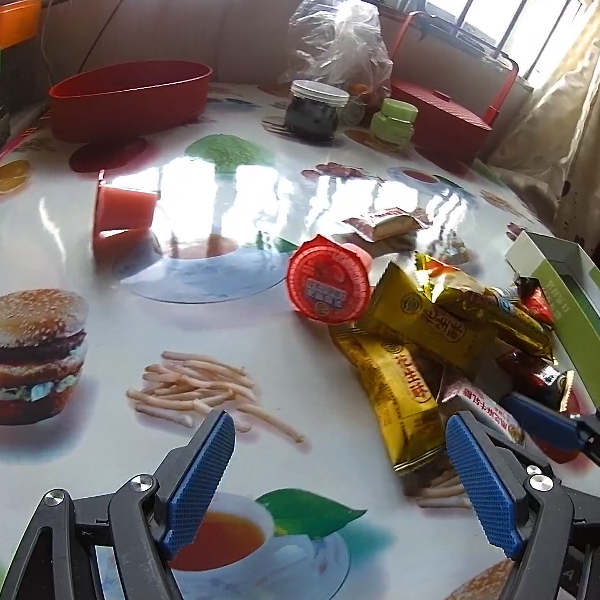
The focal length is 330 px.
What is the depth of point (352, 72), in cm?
37.3
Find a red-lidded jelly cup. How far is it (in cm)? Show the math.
Location: (326, 278)
Edges: (289, 262), (367, 303)
Apparent size = √((367 - 289)² + (303 - 262)²) = 88 px
Physical size ≈ 4.7 cm
Depth = focal length × physical size / apparent size = 330 × 4.7 / 88 = 17.6 cm
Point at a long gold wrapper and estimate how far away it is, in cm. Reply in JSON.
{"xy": [446, 285], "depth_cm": 17.1}
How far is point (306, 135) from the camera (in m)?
0.345
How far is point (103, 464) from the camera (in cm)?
10.6
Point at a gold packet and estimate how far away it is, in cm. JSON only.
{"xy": [404, 405], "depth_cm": 14.6}
